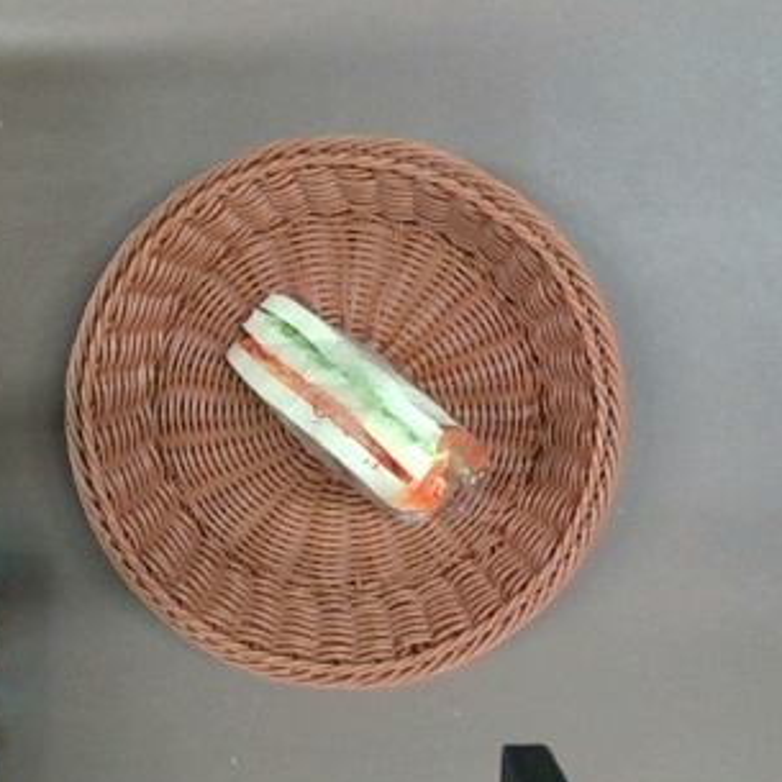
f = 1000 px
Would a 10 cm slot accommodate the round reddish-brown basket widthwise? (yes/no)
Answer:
no
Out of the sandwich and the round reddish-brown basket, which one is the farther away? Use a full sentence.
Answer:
Between the sandwich and the round reddish-brown basket, the object deeper in the scene is the round reddish-brown basket.
